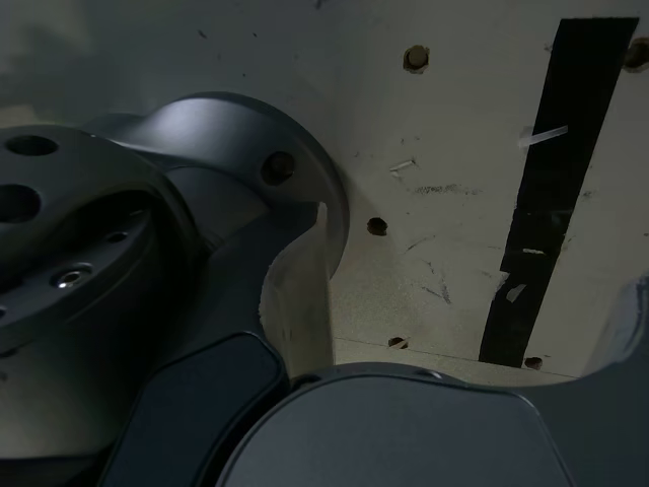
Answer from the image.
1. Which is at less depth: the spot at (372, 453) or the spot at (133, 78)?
spot at (372, 453)
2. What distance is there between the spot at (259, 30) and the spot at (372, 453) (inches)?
5.6
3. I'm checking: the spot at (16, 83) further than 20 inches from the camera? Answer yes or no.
no
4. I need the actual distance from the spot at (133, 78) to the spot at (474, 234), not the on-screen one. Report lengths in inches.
6.2
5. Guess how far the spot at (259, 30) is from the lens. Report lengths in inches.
5.6
